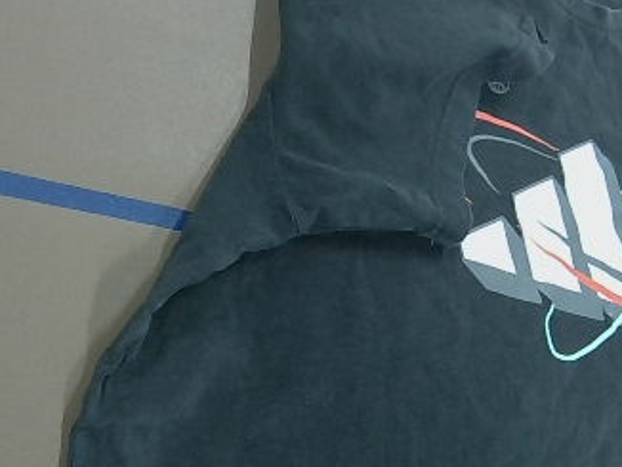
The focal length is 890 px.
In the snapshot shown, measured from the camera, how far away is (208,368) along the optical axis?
0.39 meters

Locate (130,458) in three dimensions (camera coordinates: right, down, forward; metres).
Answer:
(-0.073, 0.092, 0.360)

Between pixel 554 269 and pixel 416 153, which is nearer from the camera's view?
pixel 416 153

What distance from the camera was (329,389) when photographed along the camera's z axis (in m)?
0.41

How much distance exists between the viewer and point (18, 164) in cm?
36.4

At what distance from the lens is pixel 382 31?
0.47 m

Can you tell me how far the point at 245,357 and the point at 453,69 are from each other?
0.689 feet

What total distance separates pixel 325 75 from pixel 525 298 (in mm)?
169

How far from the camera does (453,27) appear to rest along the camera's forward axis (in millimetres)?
507

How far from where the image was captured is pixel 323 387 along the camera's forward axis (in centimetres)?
41.3

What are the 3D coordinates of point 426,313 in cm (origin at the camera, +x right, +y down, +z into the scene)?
(5.9, 4.1, 45.4)

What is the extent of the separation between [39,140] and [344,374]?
17.3 cm

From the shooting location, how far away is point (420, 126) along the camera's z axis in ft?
1.56

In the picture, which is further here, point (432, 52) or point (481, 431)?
point (432, 52)

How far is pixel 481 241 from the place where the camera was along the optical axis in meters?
0.49

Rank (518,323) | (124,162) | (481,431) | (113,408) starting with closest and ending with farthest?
(113,408) < (124,162) < (481,431) < (518,323)

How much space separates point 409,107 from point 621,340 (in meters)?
0.20

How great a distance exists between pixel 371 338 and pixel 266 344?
5.8cm

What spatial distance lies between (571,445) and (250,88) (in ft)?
0.86

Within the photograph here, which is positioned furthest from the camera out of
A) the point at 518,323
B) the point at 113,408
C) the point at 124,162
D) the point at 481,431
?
the point at 518,323

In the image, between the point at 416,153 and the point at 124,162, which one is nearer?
the point at 124,162

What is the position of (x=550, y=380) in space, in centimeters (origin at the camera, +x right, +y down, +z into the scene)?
(13.4, 8.2, 49.1)

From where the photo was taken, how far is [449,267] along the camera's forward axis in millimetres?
470
